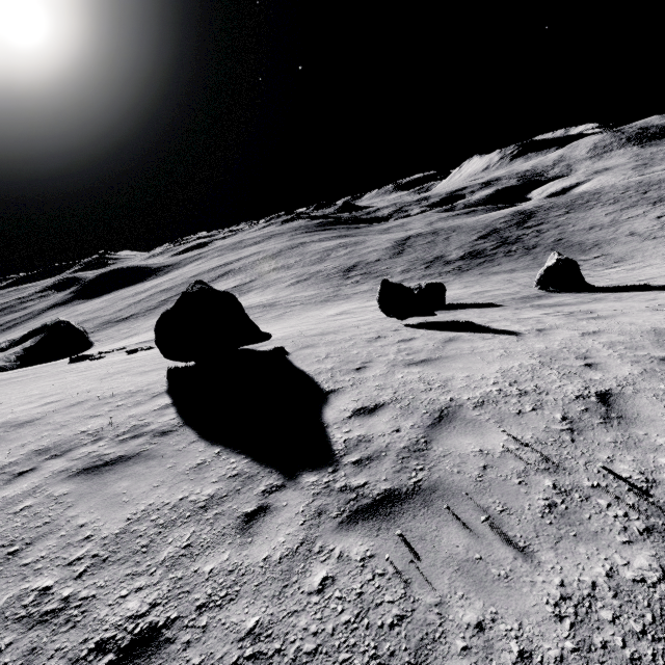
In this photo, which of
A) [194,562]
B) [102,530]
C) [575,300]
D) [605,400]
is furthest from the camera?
[575,300]

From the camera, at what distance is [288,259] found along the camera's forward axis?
71438 mm

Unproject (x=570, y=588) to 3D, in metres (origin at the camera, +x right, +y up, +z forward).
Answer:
(1.72, -1.85, 2.40)

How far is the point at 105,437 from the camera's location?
578 cm

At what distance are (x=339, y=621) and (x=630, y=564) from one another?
2219mm

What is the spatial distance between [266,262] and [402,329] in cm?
6934

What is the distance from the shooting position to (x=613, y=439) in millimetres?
3779

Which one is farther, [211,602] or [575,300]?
[575,300]

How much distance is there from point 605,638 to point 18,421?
1010 centimetres

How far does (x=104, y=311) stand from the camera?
78.5 m

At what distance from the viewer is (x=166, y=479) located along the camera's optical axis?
436 centimetres

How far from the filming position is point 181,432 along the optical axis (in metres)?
5.50

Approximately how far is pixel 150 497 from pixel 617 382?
6.66 m

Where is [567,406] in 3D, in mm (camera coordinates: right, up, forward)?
(3169, -1000, 4477)

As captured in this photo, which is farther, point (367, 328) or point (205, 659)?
point (367, 328)

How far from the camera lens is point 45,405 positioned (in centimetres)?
814

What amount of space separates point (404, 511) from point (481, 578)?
2.72ft

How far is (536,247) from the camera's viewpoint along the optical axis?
122 feet

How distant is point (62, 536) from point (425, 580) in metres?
3.84

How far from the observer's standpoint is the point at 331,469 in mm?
4039

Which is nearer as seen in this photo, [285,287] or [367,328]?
[367,328]

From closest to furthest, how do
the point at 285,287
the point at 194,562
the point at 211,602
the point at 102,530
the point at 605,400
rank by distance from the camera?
1. the point at 211,602
2. the point at 194,562
3. the point at 102,530
4. the point at 605,400
5. the point at 285,287

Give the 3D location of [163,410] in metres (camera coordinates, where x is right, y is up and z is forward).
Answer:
(-3.33, -1.55, 6.56)
